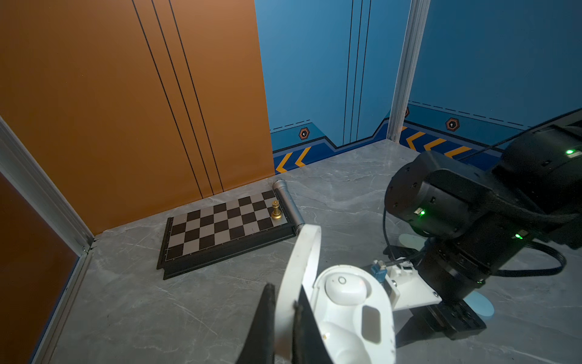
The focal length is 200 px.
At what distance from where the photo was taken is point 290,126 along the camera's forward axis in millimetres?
737

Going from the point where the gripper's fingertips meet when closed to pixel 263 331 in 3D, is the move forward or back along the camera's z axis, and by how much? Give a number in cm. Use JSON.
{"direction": "back", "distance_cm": 2.8}

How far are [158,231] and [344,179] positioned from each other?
0.59 m

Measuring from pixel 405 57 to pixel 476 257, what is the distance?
835 millimetres

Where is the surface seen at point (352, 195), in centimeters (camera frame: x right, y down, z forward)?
(21.2, 5.0, 63.0)

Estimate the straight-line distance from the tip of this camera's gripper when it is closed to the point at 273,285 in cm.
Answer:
0.7

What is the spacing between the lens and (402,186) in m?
0.22

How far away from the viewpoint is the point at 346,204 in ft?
1.97

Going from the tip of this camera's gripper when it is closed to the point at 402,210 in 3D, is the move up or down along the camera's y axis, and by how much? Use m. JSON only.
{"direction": "up", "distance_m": 0.021}

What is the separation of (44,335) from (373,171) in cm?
89.9

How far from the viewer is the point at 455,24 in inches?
25.57

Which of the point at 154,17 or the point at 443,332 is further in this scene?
the point at 154,17

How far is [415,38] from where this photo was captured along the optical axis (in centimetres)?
75.1

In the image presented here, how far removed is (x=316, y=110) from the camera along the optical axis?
2.476 feet

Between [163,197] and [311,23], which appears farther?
[163,197]

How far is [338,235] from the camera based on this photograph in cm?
51.1

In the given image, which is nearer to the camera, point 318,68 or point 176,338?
point 176,338

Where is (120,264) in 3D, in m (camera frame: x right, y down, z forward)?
(-0.398, 0.198, 0.498)

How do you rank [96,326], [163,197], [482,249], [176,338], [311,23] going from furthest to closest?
[163,197], [311,23], [96,326], [176,338], [482,249]

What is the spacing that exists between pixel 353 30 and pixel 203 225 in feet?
2.42

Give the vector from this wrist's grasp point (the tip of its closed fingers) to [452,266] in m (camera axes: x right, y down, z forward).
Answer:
(0.176, 0.034, 0.117)

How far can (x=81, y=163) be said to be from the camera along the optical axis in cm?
52.9

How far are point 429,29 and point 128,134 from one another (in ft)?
3.34

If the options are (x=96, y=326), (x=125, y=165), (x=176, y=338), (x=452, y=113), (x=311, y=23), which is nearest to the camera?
(x=176, y=338)

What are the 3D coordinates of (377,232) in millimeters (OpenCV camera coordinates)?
(234, 126, 507)

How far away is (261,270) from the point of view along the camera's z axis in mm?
452

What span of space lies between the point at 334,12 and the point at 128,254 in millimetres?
869
